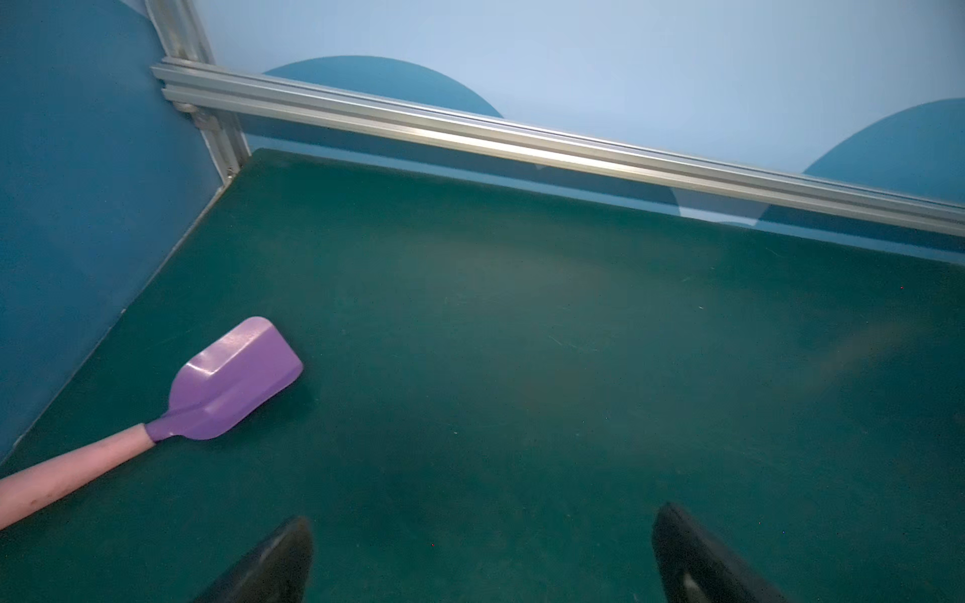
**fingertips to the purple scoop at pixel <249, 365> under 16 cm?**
nope

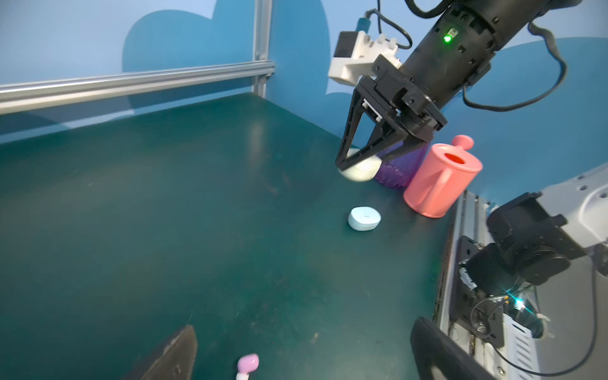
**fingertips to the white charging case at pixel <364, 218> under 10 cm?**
nope

